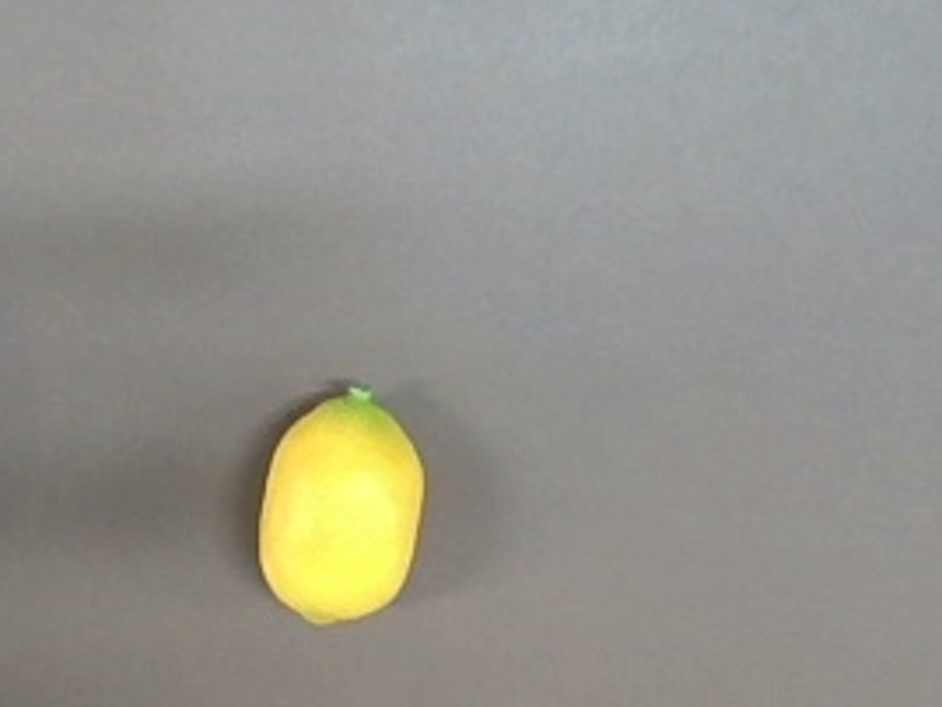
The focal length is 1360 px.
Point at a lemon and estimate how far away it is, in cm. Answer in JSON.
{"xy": [341, 512], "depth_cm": 48.9}
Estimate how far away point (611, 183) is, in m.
0.525
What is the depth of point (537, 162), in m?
0.524
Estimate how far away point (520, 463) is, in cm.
55.1
